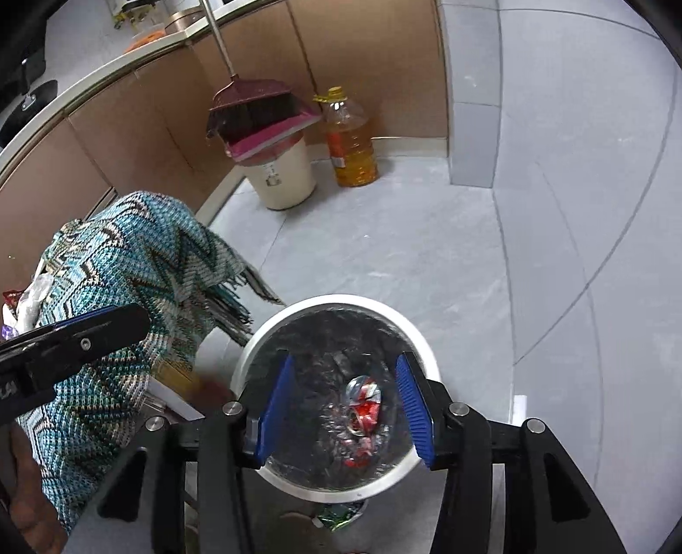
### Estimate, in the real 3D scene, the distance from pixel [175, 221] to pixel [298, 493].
0.32 m

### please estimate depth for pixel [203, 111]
0.84 m

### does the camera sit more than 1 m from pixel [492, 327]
no

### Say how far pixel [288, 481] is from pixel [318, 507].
0.27 m

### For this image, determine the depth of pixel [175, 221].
0.25 m

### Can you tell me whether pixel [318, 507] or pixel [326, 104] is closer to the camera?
pixel [318, 507]

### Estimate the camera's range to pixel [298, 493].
0.21 m

